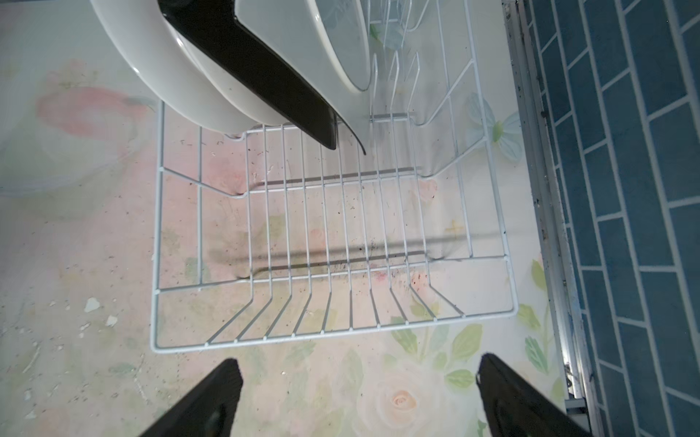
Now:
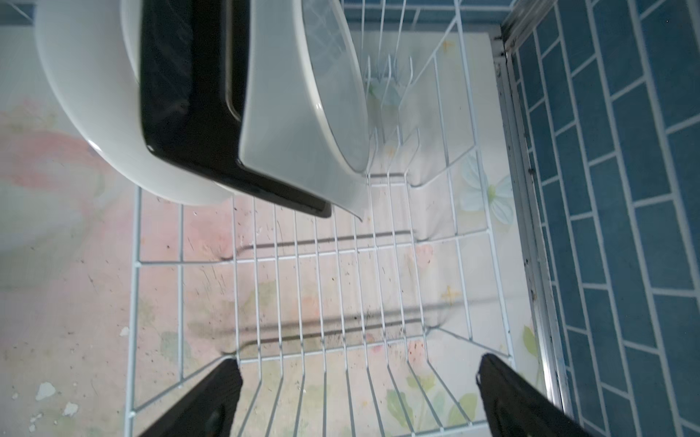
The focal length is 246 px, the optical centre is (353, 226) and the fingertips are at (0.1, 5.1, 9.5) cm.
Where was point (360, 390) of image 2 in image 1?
[365, 315]
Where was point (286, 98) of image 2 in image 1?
out of view
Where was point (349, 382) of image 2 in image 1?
[352, 306]
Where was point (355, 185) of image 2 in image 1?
[356, 101]
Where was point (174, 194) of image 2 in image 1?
[191, 114]
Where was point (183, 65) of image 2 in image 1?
out of view
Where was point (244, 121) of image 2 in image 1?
out of view
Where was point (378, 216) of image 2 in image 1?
[382, 155]
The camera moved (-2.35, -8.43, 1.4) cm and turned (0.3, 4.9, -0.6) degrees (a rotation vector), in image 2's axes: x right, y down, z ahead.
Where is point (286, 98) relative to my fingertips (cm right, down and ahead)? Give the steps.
Same point in image 1: out of view, so can't triangulate
Depth by eye ≈ 14.1 cm
Right of the camera ≈ -3.9 cm
Down from the camera ≈ -6.8 cm
From the fingertips = (right, down, depth) - fingertips = (-3.9, -6.8, 14.1) - (0.1, 5.1, 9.5) = (-4.0, -11.9, 4.6) cm
Would closing now pinch that exact spot? no
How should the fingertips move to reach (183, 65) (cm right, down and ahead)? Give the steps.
Same point in image 1: out of view, so can't triangulate
Depth by eye ≈ 13.7 cm
Right of the camera ≈ -9.5 cm
Down from the camera ≈ -8.4 cm
From the fingertips = (right, down, depth) - fingertips = (-9.5, -8.4, 13.7) - (0.1, 5.1, 9.5) = (-9.6, -13.5, 4.2) cm
Would closing now pinch that exact spot? no
